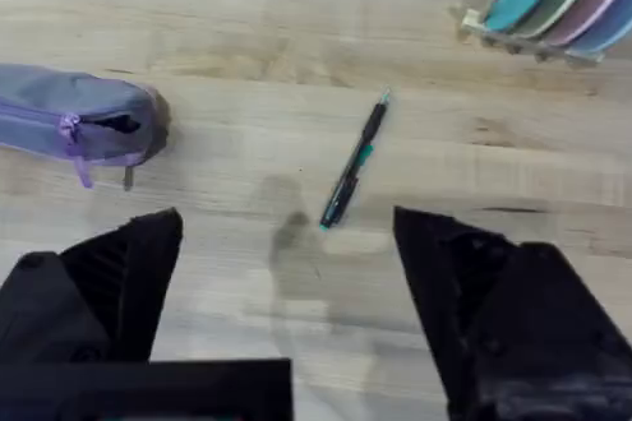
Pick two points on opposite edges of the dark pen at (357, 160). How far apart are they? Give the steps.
Actual span ≈ 14.0 cm
Opposite edges: (325, 228), (389, 97)
Apparent span = √((389 − 325)² + (228 − 97)²) = 146 px
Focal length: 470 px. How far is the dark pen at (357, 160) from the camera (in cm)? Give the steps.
Distance = focal length × actual span / apparent span = 470 × 14.0 / 146 = 45.1 cm
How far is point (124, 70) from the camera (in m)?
0.48
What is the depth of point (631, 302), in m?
0.41
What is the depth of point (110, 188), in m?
0.47
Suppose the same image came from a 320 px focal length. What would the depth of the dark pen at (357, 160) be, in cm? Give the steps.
Distance = focal length × actual span / apparent span = 320 × 14.0 / 146 = 30.7 cm
